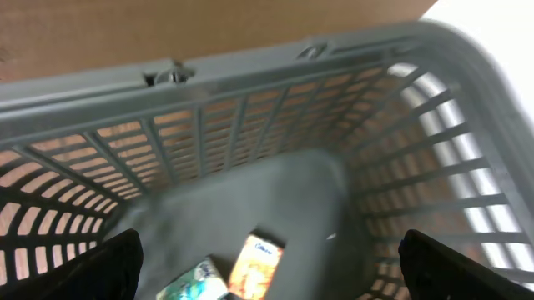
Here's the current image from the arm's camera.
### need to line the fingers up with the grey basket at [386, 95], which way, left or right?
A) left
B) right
B

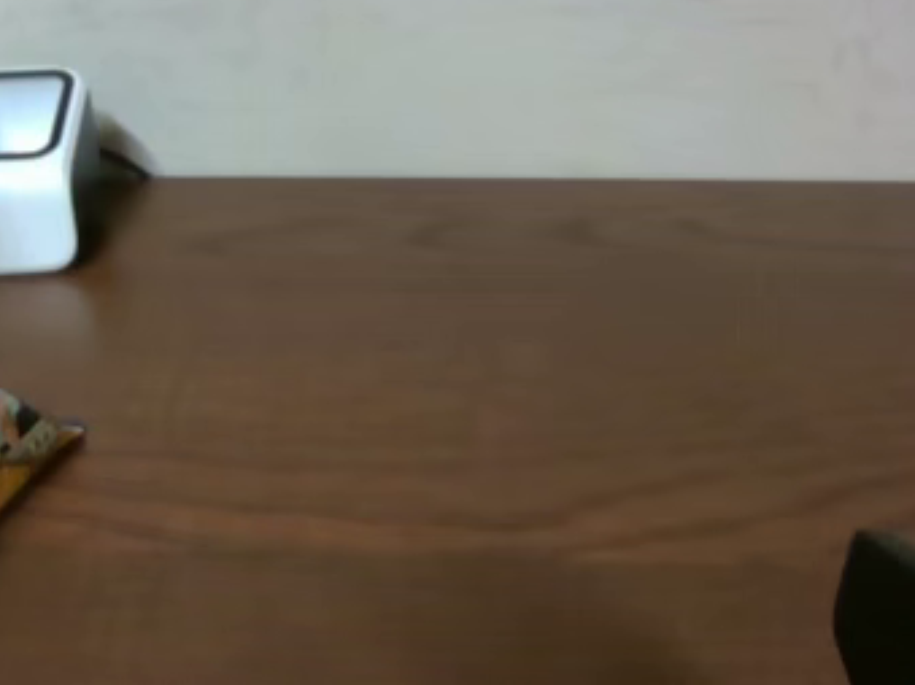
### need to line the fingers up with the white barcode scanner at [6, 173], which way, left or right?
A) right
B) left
B

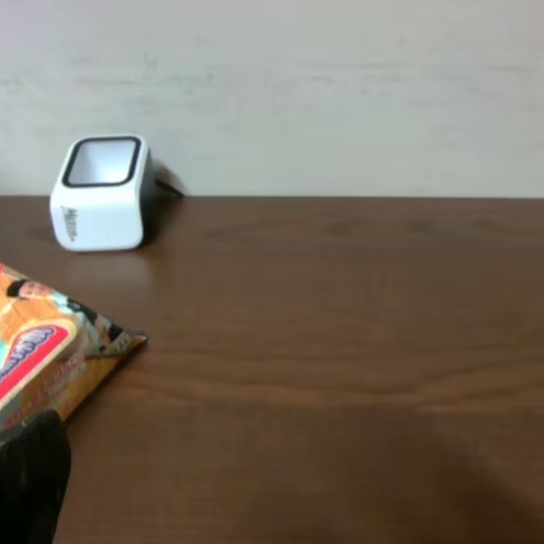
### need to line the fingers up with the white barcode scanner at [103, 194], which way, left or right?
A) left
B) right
A

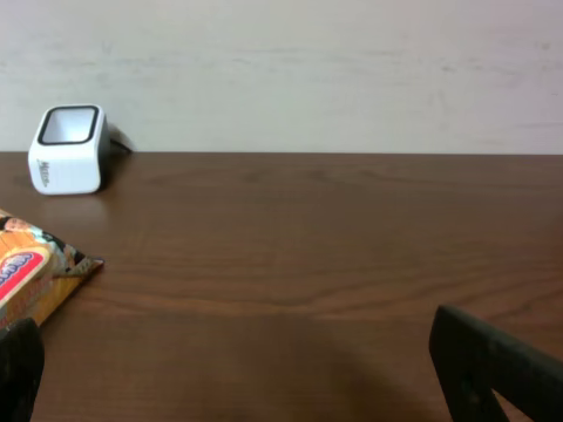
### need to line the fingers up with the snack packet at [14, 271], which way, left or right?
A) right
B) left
B

